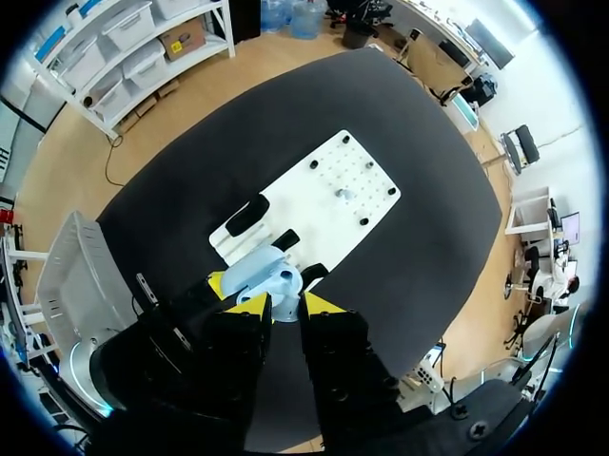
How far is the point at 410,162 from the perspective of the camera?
1.124 ft

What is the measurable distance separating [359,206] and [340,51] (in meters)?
1.825

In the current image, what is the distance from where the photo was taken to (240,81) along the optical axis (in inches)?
45.48

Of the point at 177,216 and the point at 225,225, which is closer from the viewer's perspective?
the point at 225,225

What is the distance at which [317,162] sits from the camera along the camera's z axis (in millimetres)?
302

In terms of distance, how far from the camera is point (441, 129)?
372 mm

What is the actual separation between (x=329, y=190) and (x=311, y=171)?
41 mm

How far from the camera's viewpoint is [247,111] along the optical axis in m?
0.322

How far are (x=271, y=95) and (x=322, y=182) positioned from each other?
0.203 m

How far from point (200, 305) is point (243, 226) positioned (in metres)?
0.146

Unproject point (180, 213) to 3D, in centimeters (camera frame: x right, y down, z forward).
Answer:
(-18.1, -1.4, 28.9)

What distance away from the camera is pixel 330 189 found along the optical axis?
310mm

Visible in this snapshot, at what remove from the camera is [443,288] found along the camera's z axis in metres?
0.320

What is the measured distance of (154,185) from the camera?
0.945 feet

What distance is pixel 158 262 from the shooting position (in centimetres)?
27.4

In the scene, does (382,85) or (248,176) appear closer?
(248,176)

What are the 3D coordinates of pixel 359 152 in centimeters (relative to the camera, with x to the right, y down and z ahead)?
(11.6, -12.2, 32.5)

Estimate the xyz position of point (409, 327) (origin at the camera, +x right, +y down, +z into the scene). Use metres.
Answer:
(0.227, 0.206, 0.304)

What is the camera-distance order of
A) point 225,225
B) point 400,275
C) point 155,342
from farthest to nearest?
point 400,275
point 225,225
point 155,342

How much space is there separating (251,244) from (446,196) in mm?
411

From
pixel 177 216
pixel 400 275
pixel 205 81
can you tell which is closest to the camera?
pixel 177 216

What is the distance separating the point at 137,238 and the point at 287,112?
352 mm
